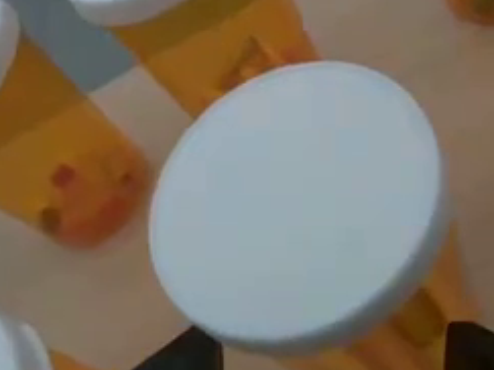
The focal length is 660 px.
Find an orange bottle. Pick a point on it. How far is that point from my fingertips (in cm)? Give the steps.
Where the fingertips would meet: at (337, 355), depth ≈ 11.0 cm
Orange bottle: at (299, 224), depth ≈ 8.5 cm
Ahead = object depth − fingertip depth = 8.5 − 11.0 = -2.5 cm
Right of the fingertips ≈ -0.7 cm
Down from the fingertips ≈ -2.1 cm
Straight-line distance = √(ahead² + right² + down²) = √((-2.5)² + (-0.7)² + (-2.1)²) = 3.3 cm
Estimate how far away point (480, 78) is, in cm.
16.3
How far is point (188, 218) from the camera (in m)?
0.094
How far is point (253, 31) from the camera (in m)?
0.150
